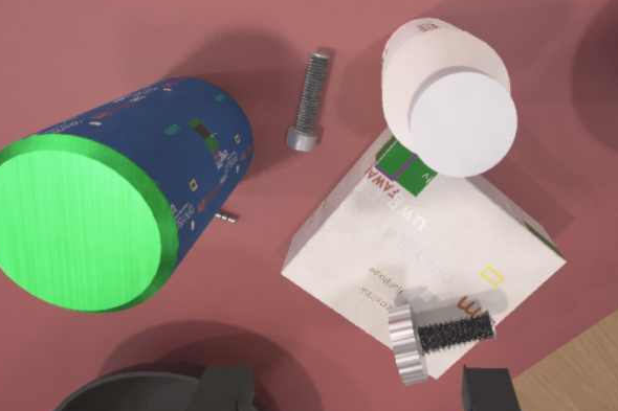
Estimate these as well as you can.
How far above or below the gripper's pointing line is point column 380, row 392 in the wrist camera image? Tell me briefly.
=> Offset is 5.7 inches down.
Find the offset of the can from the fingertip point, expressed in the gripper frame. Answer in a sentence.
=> The can is 3.1 inches left, 1.9 inches up and 1.1 inches forward.
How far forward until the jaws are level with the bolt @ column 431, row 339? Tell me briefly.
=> 3.4 inches forward.
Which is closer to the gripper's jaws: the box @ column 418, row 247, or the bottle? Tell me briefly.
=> The bottle is nearest.
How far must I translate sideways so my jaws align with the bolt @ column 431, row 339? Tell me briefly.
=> Roughly 1.2 inches right.
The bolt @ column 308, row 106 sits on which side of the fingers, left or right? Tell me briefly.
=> That's left.
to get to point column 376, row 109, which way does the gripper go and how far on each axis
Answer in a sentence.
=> The move is 0.1 inches right, 2.0 inches up and 6.0 inches forward.
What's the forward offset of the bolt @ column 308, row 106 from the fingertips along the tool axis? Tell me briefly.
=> About 5.5 inches, forward only.
